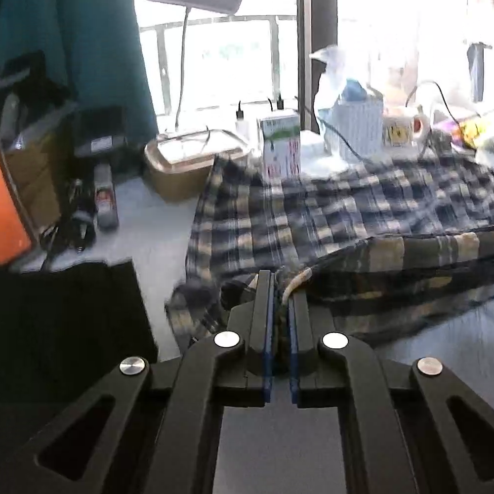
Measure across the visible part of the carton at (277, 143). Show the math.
Actual size ≈ 6.3 cm
Edge pixels: (262, 144), (300, 143)
Size in pixels = √((300 - 262)² + (144 - 143)²) = 38 px
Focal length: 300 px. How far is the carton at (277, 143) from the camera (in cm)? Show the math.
Depth = focal length · actual size / size in pixels = 300 · 6.3 / 38 = 49.7 cm
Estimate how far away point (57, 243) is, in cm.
32.2
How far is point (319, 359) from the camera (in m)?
0.073
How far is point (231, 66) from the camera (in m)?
1.937
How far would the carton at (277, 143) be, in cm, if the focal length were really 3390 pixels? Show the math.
Depth = focal length · actual size / size in pixels = 3390 · 6.3 / 38 = 562.0 cm
